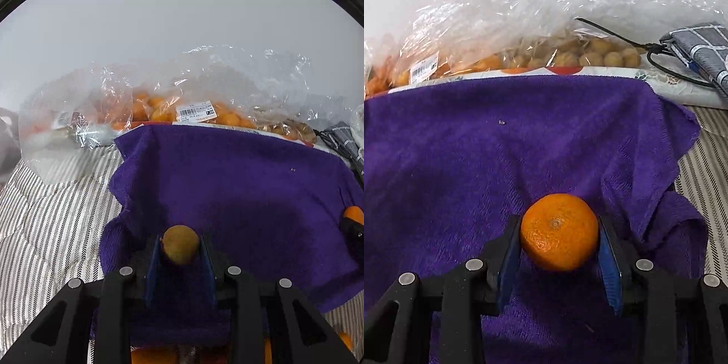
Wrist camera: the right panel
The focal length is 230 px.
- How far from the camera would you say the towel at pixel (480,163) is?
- 7 in
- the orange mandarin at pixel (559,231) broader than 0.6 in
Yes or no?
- yes
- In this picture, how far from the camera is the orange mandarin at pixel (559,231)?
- 4 in
